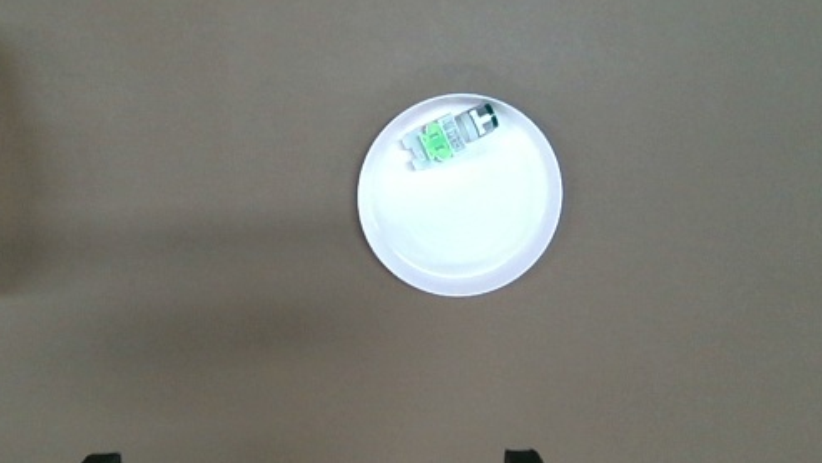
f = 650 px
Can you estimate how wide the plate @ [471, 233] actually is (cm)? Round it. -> about 19 centimetres
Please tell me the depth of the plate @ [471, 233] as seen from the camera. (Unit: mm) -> about 603 millimetres
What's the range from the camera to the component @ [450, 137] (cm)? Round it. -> about 56 centimetres
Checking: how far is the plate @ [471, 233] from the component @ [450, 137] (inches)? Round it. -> about 4 inches
